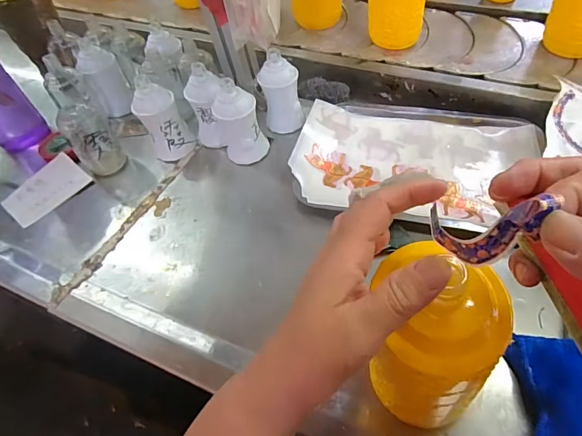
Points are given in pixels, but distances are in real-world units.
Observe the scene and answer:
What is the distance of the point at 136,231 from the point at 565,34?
66.2cm

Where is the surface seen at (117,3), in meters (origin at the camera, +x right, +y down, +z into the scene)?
(-0.364, -0.456, 0.848)

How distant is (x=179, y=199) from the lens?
1.779 ft

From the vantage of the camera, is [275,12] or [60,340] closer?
[275,12]

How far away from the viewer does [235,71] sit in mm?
592

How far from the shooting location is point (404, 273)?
20.4 cm

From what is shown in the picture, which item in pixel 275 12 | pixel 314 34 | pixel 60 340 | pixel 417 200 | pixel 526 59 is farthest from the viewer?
pixel 60 340

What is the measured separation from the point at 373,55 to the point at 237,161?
0.281 m

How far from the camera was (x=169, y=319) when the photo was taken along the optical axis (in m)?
0.440

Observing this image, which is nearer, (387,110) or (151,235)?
(151,235)

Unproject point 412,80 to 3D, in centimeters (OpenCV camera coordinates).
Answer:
(18.2, -20.6, 56.8)

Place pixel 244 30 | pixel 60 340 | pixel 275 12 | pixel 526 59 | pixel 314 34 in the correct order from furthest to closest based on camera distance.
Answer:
pixel 60 340 → pixel 314 34 → pixel 526 59 → pixel 275 12 → pixel 244 30

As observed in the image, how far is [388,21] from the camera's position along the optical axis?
23.33 inches

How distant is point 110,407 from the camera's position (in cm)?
58.2

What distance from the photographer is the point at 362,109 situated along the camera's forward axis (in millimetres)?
582

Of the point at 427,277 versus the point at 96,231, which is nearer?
the point at 427,277

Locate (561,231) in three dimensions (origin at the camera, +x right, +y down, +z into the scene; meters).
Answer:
(0.110, 0.006, 0.154)

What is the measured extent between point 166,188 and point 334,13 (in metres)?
0.422

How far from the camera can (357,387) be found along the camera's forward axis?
14.25 inches

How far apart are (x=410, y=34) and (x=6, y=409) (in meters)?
0.771

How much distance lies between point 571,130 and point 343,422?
397 millimetres

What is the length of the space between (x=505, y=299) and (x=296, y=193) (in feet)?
0.966

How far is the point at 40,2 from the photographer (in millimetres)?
633
